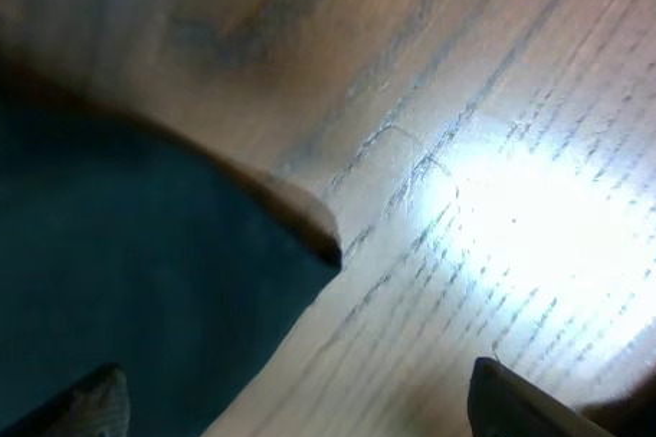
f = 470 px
the dark fabric near 58,250 sideways distance from gripper: left: 8 centimetres
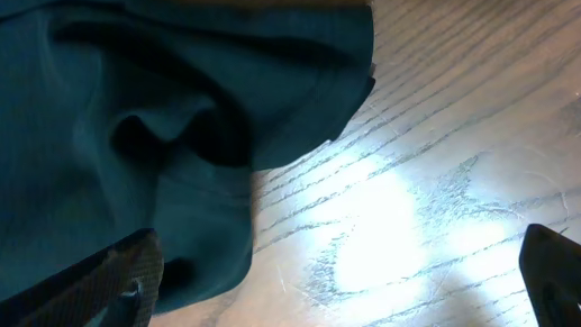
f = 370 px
the dark fabric near 155,96 sideways distance from gripper: left: 9 centimetres
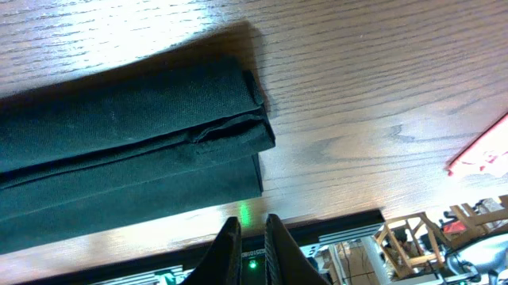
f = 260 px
the dark fabric near 99,169 sideways distance from gripper: left: 10 centimetres
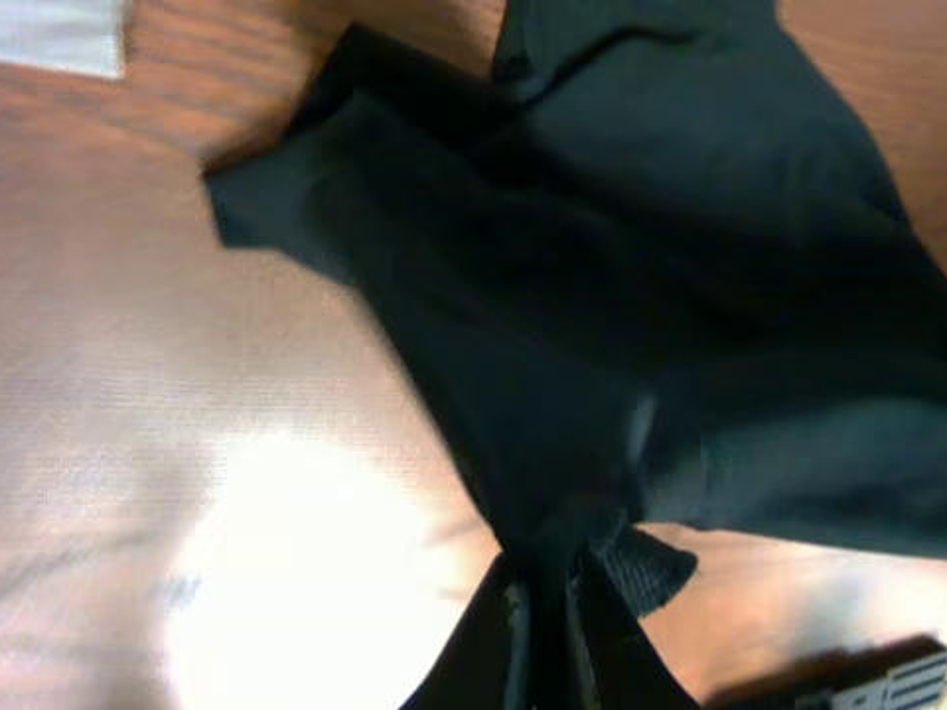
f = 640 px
the black garment near 610,225 sideways distance from gripper: right: 4 centimetres
